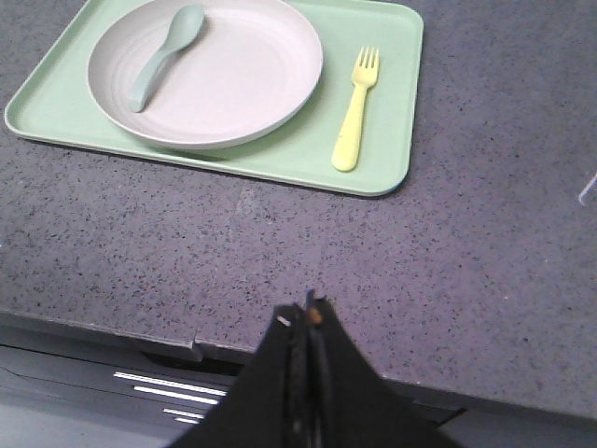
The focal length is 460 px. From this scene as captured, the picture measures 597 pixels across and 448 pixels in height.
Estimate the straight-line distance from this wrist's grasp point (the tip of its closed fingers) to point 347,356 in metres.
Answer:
0.031

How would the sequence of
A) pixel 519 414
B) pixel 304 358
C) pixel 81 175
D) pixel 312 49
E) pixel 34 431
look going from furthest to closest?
pixel 34 431
pixel 312 49
pixel 81 175
pixel 519 414
pixel 304 358

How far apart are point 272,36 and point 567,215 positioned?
1.085 ft

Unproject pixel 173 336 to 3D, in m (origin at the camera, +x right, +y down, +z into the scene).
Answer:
(-0.086, 0.087, 0.326)

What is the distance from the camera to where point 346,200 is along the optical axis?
15.33 inches

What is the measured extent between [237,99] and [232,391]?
0.398m

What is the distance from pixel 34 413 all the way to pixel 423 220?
3.736ft

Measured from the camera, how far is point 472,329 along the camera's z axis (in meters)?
0.329

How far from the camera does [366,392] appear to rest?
74 millimetres

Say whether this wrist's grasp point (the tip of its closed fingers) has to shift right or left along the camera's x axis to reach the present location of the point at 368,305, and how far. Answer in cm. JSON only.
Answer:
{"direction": "right", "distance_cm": 5.1}

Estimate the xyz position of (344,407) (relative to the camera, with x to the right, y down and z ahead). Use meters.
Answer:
(0.007, 0.029, 0.070)

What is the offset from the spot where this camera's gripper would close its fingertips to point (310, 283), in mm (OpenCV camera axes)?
(8, 21, 232)

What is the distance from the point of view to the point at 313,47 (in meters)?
0.451

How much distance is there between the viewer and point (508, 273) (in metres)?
0.352

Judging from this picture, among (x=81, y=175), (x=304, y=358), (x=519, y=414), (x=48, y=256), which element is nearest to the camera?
(x=304, y=358)

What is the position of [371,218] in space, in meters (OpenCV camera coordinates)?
(0.063, 0.005, 0.379)

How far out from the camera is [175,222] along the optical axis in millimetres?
379

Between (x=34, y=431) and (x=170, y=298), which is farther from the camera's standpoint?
(x=34, y=431)

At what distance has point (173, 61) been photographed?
474 mm

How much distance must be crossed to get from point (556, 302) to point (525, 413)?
0.270ft

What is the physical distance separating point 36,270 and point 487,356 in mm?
337

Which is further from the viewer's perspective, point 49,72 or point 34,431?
point 34,431

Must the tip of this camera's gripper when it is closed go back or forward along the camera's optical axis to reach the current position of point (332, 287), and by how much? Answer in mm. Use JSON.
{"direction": "forward", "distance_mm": 230}

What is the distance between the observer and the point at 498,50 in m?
0.488

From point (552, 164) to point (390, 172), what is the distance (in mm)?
143

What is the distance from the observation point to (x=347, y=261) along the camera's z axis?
0.358 meters

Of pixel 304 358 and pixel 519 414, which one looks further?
pixel 519 414
